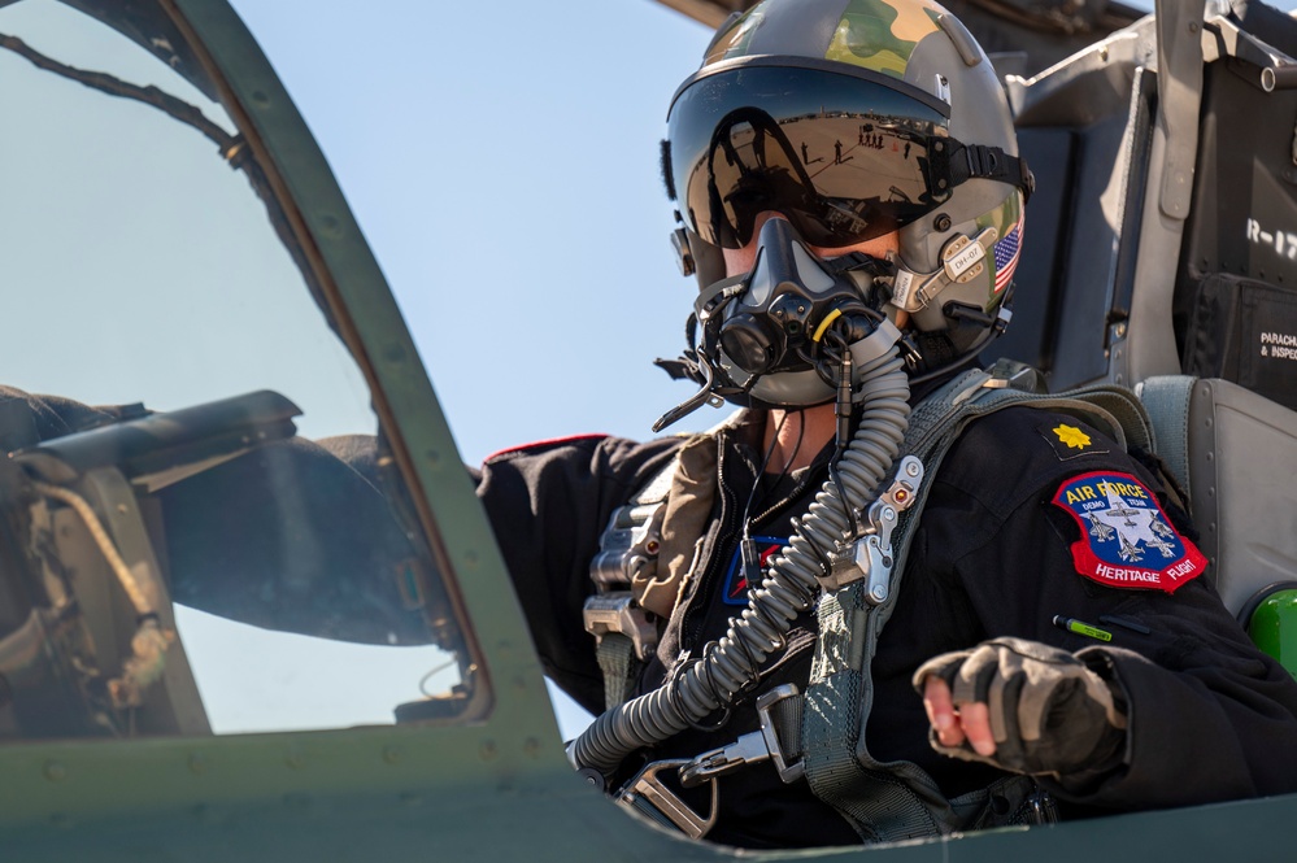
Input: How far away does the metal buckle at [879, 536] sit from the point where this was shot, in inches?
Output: Roughly 65.8 inches
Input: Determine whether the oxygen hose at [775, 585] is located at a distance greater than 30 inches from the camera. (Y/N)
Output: Y
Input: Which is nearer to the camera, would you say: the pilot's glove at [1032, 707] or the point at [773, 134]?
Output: The pilot's glove at [1032, 707]
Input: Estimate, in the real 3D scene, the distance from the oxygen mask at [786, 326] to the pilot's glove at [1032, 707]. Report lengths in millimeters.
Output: Roughly 551 millimeters
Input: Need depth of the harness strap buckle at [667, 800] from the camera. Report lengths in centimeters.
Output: Roughly 170.8 centimeters
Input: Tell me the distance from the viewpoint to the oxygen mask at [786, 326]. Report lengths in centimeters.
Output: Roughly 180.0 centimeters
